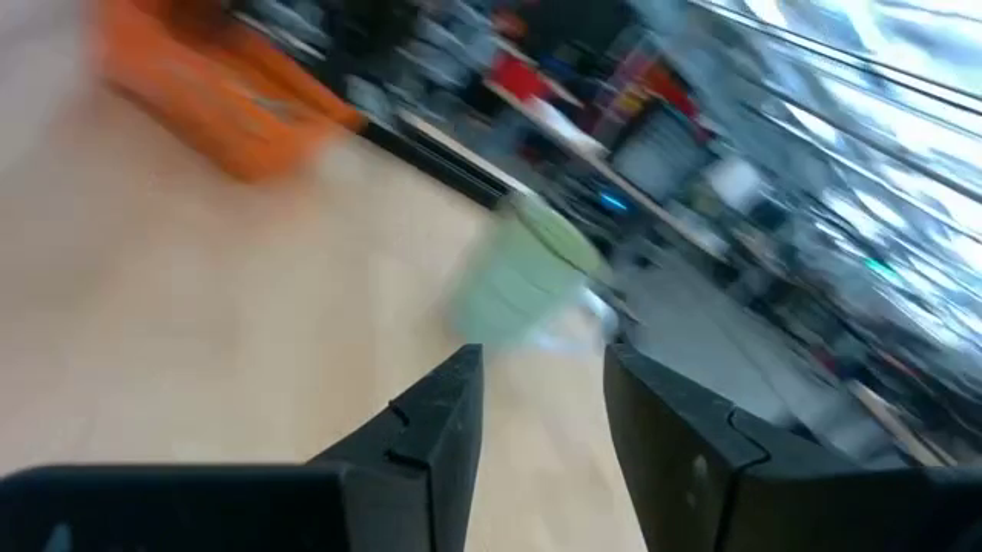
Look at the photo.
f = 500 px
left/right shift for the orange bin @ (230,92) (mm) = left by 175
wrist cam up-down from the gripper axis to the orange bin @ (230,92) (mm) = up by 56
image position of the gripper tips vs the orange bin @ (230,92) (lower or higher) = lower
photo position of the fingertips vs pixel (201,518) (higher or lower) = higher
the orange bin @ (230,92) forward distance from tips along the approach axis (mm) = 232
